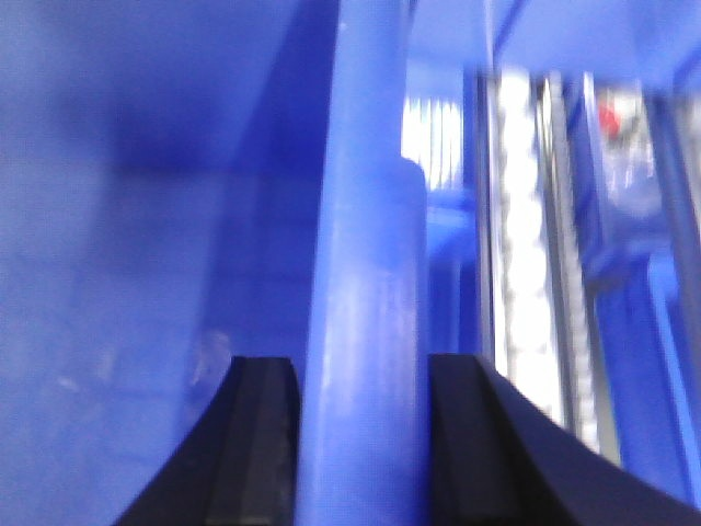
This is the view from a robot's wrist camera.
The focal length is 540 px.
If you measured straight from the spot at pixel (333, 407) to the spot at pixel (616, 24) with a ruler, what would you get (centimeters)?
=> Approximately 35.1 centimeters.
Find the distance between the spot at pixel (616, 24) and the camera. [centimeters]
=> I'd estimate 35.0 centimeters.
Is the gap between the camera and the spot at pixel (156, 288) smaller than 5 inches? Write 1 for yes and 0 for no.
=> 0
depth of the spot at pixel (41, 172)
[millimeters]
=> Roughly 297 millimeters.
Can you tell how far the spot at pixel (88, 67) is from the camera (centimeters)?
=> That's 23.3 centimeters.
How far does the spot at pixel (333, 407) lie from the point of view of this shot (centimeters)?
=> Approximately 9.9 centimeters.
